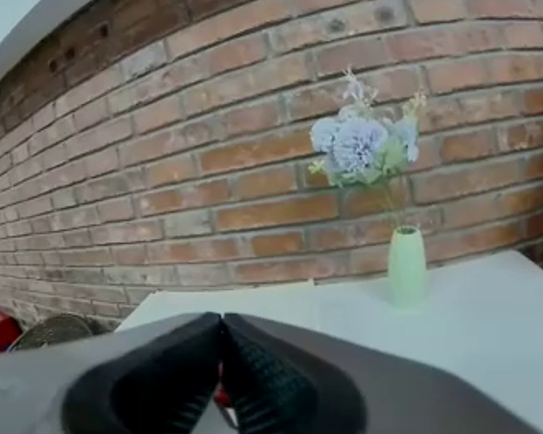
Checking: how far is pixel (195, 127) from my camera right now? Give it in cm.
That's 43.2 cm.
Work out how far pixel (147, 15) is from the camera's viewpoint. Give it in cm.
Roughly 36.5 cm from the viewpoint.
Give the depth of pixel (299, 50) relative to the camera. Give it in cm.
The camera is 36.9 cm from pixel (299, 50).
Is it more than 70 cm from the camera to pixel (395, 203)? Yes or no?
no
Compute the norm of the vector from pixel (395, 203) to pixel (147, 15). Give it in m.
About 0.599 m.
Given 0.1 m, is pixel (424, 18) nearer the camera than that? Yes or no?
no
